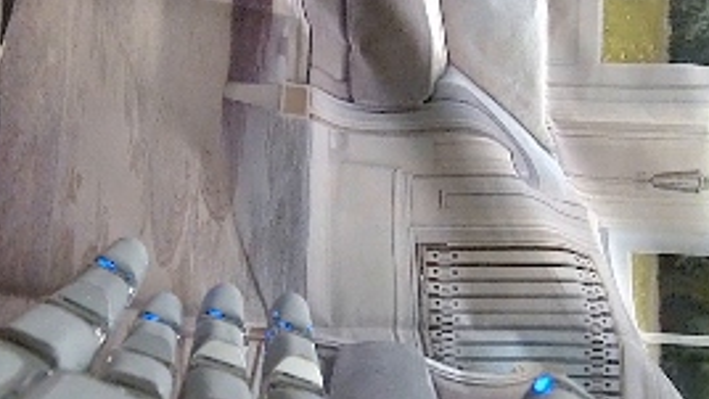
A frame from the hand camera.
Prompt: Could you figure out which of the spot at (x=361, y=299) and the spot at (x=665, y=262) is farther away?
Response: the spot at (x=665, y=262)

Prompt: Could you figure out which of the spot at (x=506, y=19) and the spot at (x=379, y=173) is farther away?
Response: the spot at (x=506, y=19)

Prompt: Could you figure out which of the spot at (x=390, y=141) and the spot at (x=662, y=51) is farther away?
Response: the spot at (x=662, y=51)

Prompt: How far does the spot at (x=686, y=175) lie from the point of view of this shot, in centimetres?
Response: 67.7 centimetres

Prompt: how far is the spot at (x=662, y=51) from the spot at (x=390, y=141) in real life
I need it in centimetres.
Response: 35.2 centimetres

